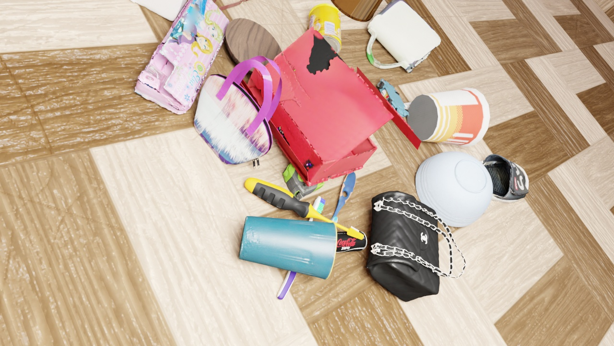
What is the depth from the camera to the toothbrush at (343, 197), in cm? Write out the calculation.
Edges: (353, 172), (334, 222)
Actual span parallel to the image plane ~ 8.9 cm
Span in the image = sqrt((353 - 334)**2 + (222 - 172)**2) = 53 px
Focal length ~ 440 px
Depth = focal length * actual span / span in the image = 440 * 8.9 / 53 = 73.9 cm
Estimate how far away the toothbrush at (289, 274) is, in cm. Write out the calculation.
Edges: (321, 197), (281, 299)
Actual span parallel to the image plane ~ 16.2 cm
Span in the image = sqrt((321 - 281)**2 + (299 - 197)**2) = 110 px
Depth = focal length * actual span / span in the image = 440 * 16.2 / 110 = 64.8 cm
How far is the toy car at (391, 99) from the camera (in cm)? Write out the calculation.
Edges: (379, 80), (407, 115)
Actual span parallel to the image plane ~ 9.4 cm
Span in the image = sqrt((407 - 379)**2 + (115 - 80)**2) = 45 px
Depth = focal length * actual span / span in the image = 440 * 9.4 / 45 = 91.9 cm
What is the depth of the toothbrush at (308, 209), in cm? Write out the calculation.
Edges: (245, 180), (362, 239)
Actual span parallel to the image plane ~ 19.7 cm
Span in the image = sqrt((362 - 245)**2 + (239 - 180)**2) = 131 px
Depth = focal length * actual span / span in the image = 440 * 19.7 / 131 = 66.2 cm
